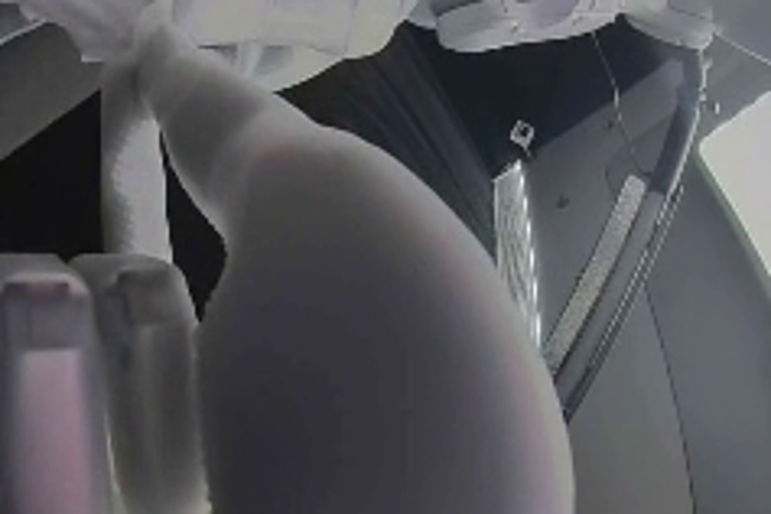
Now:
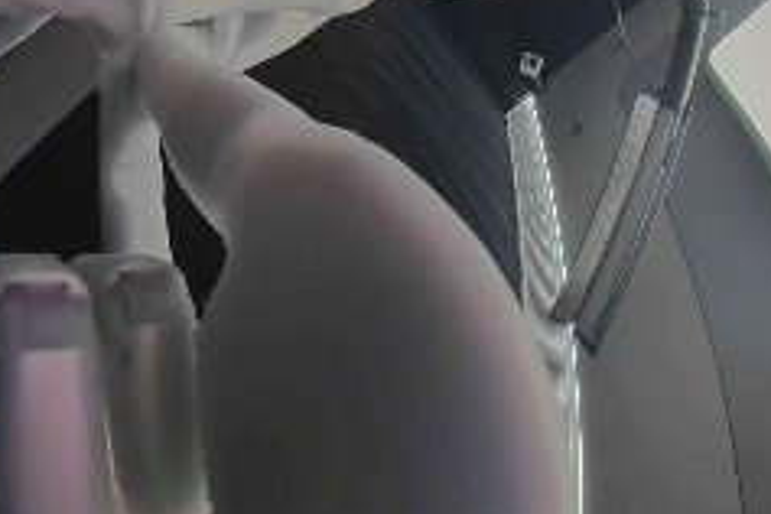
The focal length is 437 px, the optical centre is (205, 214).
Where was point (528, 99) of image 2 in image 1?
[517, 167]
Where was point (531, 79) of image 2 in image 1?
[521, 148]
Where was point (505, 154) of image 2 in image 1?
[490, 218]
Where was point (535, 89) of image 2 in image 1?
[524, 158]
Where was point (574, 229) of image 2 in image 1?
[553, 300]
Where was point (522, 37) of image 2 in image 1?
[515, 107]
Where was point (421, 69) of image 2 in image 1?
[415, 125]
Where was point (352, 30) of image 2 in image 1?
[351, 78]
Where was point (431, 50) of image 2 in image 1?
[426, 108]
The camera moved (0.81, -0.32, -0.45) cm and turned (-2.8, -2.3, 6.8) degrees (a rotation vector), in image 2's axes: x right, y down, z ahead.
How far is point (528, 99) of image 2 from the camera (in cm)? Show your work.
Match in image 1: (517, 167)
Lens distortion: too large to triangulate
Depth ≈ 223.2 cm
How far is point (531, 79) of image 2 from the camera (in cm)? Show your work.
Match in image 1: (521, 148)
Lens distortion: too large to triangulate
Depth ≈ 216.8 cm
